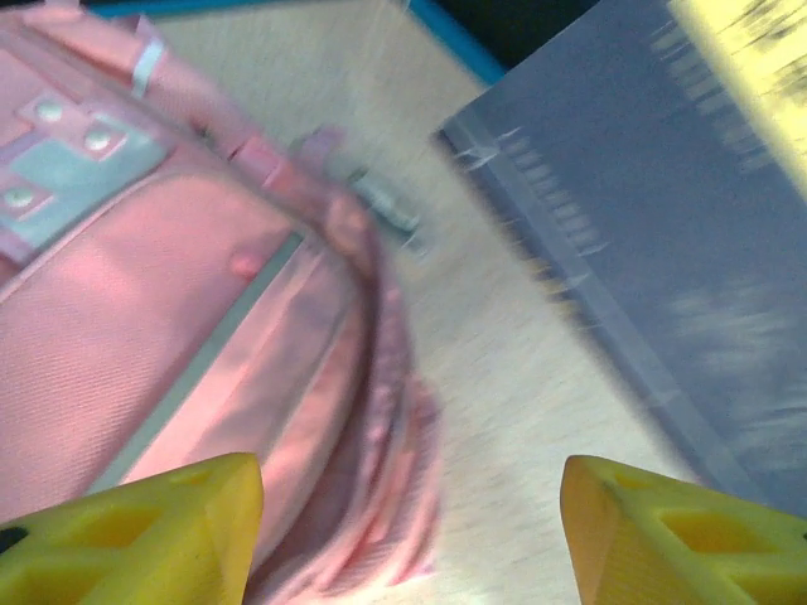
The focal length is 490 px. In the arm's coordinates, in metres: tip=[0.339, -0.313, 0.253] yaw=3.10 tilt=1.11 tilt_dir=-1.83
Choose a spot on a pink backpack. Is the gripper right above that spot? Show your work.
Pink backpack: pixel (203, 305)
Spot straight below the gripper: (263, 566)
Offset right in the picture ≈ -0.055 m
Offset up in the picture ≈ 0.124 m
Picture right, in the arm's axes = (cos(yaw), sin(yaw)) = (cos(3.10), sin(3.10)) = (-0.999, 0.042)
Picture up, in the arm's axes = (-sin(yaw), cos(yaw)) = (-0.042, -0.999)
Move = offset right · picture right + offset up · picture up = -0.055 · (-0.999, 0.042) + 0.124 · (-0.042, -0.999) = (0.050, -0.126) m
Target = tip + move = (0.339, -0.313) + (0.050, -0.126) = (0.389, -0.439) m
Length of the move = √(0.050² + (-0.126)²) = 0.136 m
Lined up (within 0.02 m)? 0.136 ≥ 0.02, so no
